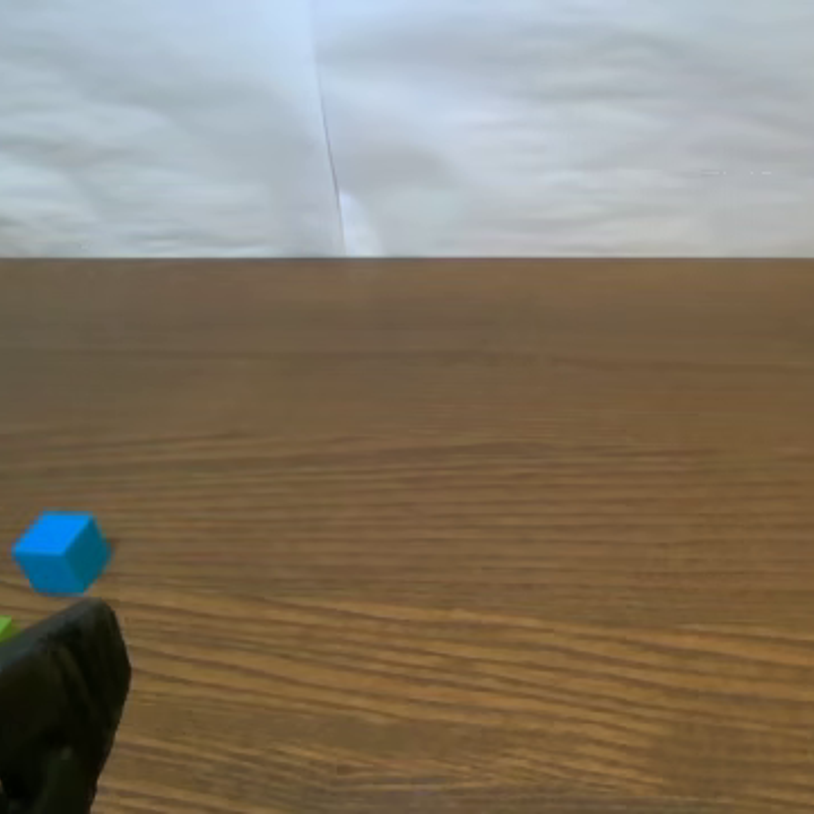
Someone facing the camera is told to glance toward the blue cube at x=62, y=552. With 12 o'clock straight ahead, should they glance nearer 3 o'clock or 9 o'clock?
3 o'clock

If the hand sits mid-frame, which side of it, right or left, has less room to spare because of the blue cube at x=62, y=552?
left

